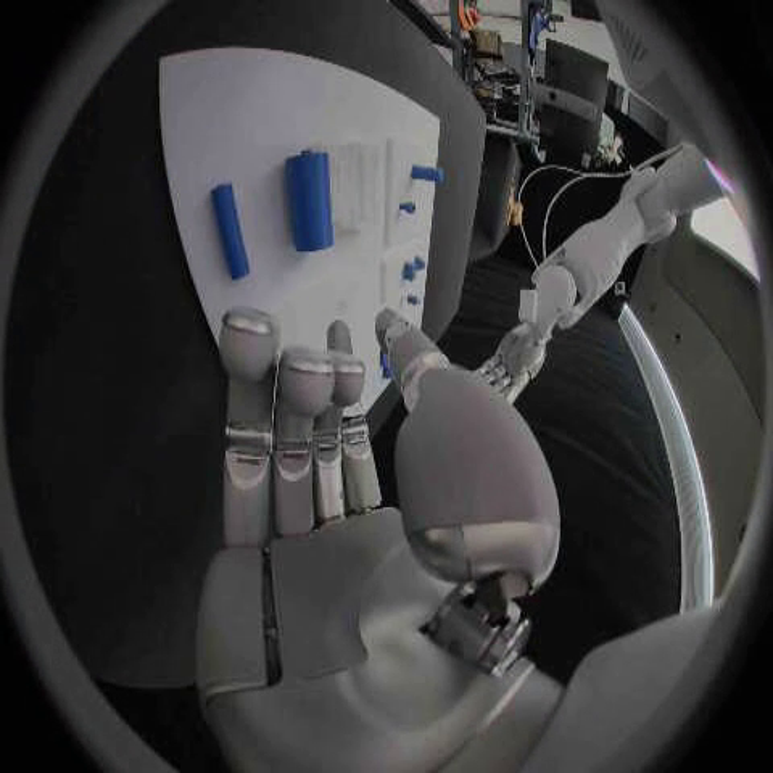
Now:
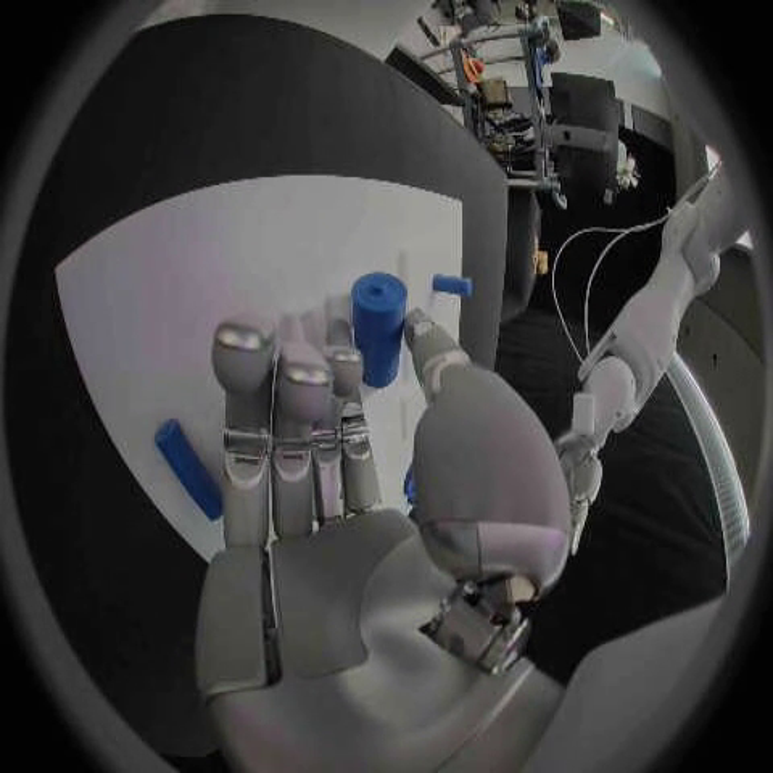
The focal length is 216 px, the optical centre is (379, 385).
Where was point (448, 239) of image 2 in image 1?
[426, 144]
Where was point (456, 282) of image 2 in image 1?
[431, 172]
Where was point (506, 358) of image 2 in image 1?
[472, 297]
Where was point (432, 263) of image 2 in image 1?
[412, 156]
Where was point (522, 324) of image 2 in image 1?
[491, 269]
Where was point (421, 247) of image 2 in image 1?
[403, 140]
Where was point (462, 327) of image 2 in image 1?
[433, 227]
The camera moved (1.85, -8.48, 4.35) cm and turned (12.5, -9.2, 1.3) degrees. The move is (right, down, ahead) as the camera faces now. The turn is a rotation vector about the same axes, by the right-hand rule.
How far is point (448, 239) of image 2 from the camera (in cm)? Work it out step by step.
Match in image 1: (426, 144)
Lens distortion: too large to triangulate
Estimated depth ≈ 24.4 cm
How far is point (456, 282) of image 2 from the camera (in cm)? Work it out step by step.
Match in image 1: (431, 172)
Lens distortion: too large to triangulate
Estimated depth ≈ 20.3 cm
